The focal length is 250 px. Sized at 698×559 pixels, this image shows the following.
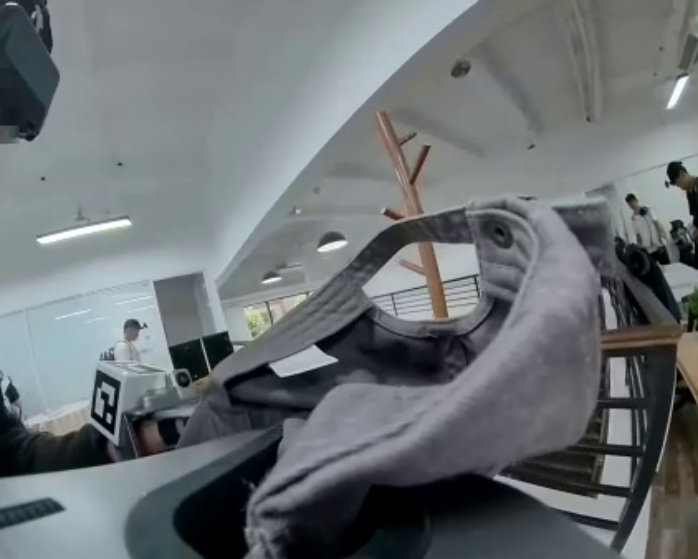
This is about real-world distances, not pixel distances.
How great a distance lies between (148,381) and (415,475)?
226 millimetres

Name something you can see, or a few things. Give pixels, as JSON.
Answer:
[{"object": "dark railing", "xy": [626, 407]}]

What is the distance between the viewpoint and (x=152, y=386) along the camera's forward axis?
16.6 cm

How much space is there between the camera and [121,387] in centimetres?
14.2

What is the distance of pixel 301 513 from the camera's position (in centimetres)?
5.7

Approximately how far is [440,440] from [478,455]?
0.048 ft

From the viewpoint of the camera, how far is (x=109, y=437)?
131mm

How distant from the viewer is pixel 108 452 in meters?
0.13

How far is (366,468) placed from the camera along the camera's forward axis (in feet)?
0.21

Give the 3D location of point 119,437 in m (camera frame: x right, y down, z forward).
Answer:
(-0.190, 0.133, 0.129)

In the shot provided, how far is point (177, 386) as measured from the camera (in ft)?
0.60

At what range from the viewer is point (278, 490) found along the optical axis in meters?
0.06

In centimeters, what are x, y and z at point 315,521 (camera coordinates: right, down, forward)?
(-0.6, 7.6, 5.7)
